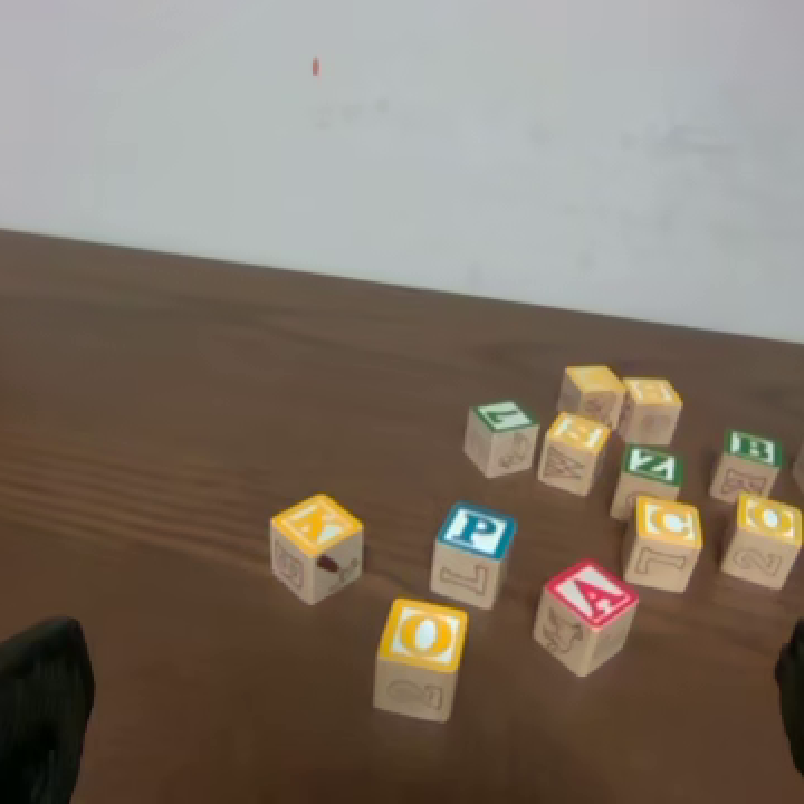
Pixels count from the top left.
**In the direction the gripper is pointing, how far off is the yellow block at (313, 548)? Roughly is fine.**
17 cm.

**sideways offset the yellow block at (313, 548) vs gripper
Roughly is fine.**
Left by 5 cm.

